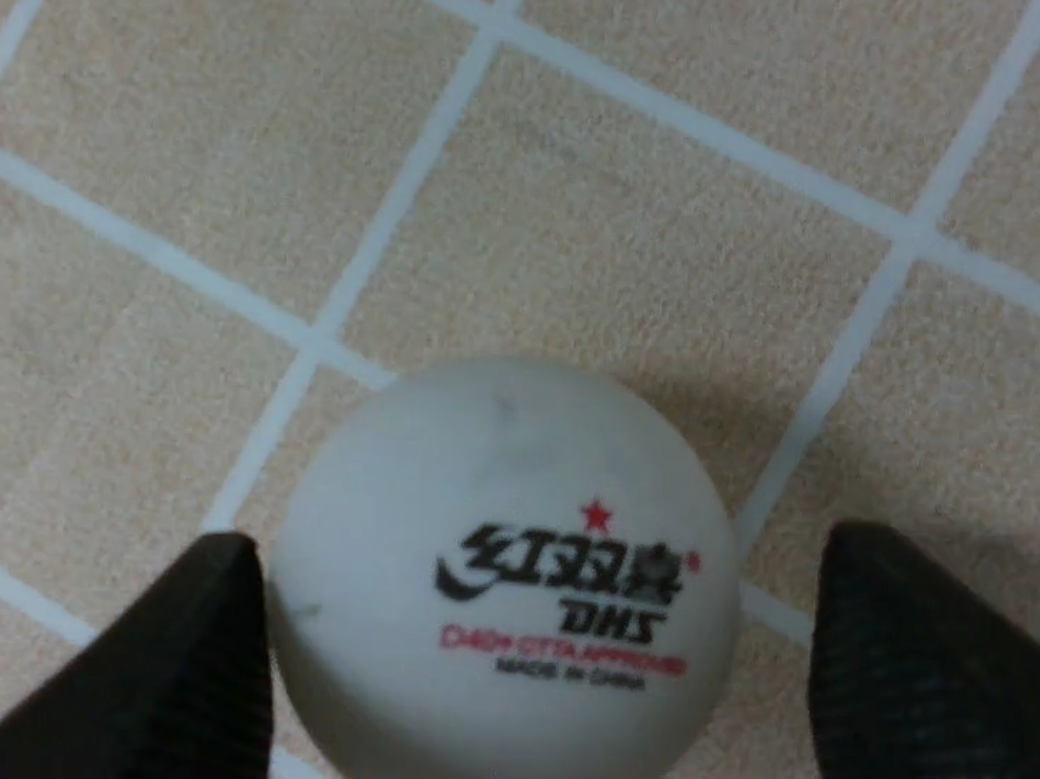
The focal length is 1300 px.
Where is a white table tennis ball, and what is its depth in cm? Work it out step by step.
Location: (504, 569)
Endpoints: (270, 568), (738, 568)
Apparent size = 738 - 270 = 468 px
True size: about 3.6 cm
Depth = focal length * true size / apparent size = 1300 * 3.6 / 468 = 10.0 cm
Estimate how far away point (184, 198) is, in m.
0.142
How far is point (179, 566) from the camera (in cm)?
10.7
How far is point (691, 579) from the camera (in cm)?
9.5
